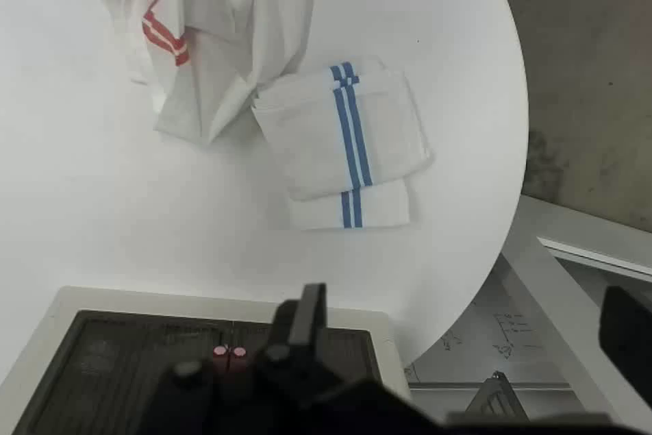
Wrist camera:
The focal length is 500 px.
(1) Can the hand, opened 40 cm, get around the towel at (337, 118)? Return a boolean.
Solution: true
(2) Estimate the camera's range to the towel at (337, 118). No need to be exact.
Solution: 55 cm
